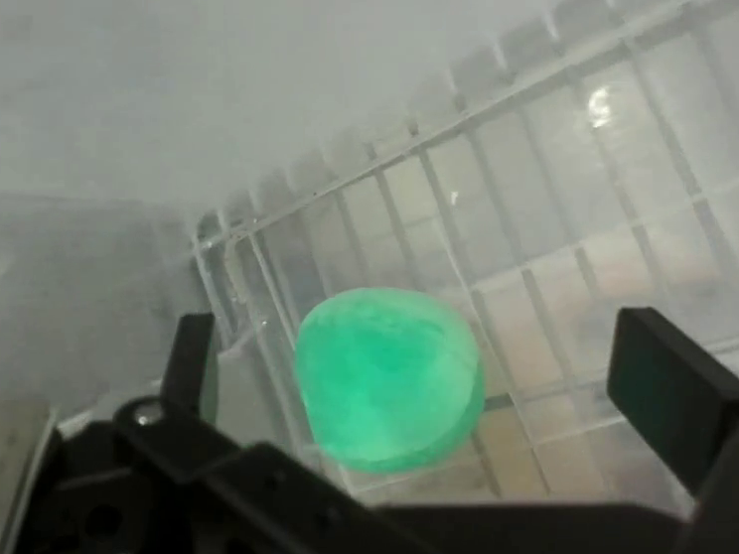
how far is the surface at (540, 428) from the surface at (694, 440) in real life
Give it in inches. about 5.6 inches
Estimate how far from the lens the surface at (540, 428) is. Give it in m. about 0.279 meters
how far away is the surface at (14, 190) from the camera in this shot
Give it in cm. about 23.0 centimeters
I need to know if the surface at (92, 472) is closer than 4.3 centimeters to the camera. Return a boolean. false
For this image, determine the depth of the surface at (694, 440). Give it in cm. about 14.0 centimeters
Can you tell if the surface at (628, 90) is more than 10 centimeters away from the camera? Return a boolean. true
